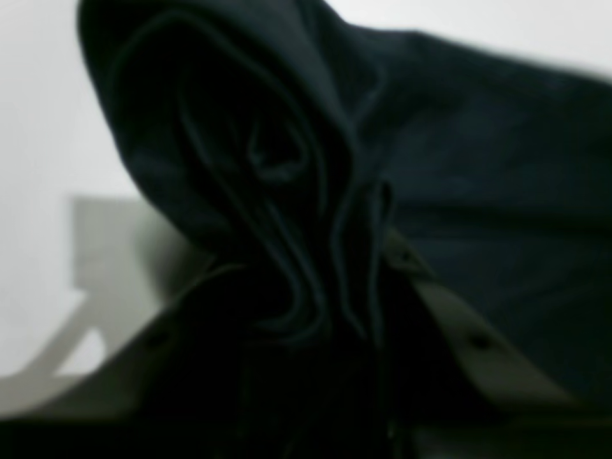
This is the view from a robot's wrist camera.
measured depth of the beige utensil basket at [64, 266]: No beige utensil basket in view.
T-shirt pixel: [484, 190]
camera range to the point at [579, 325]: 14.8 cm.
